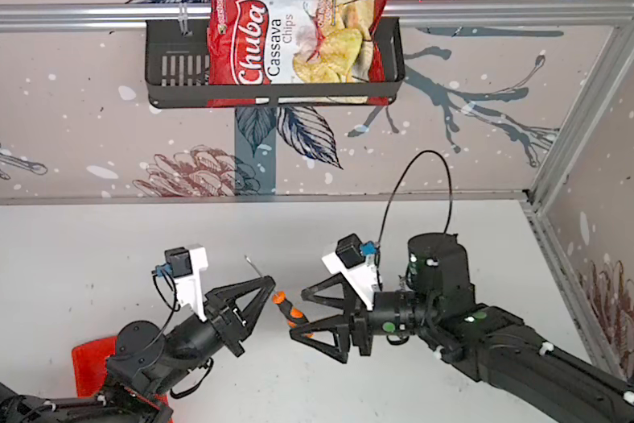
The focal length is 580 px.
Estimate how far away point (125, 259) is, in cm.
114.0
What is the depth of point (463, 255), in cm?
67.4
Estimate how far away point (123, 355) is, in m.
0.648
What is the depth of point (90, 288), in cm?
109.7
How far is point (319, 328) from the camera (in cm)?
73.4
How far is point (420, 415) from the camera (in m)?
0.929
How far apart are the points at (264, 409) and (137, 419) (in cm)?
33.8
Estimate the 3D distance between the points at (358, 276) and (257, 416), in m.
0.329
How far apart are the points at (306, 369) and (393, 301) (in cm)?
28.9
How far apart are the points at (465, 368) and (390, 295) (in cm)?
13.4
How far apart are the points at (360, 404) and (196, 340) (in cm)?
36.6
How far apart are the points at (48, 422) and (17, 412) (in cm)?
4.8
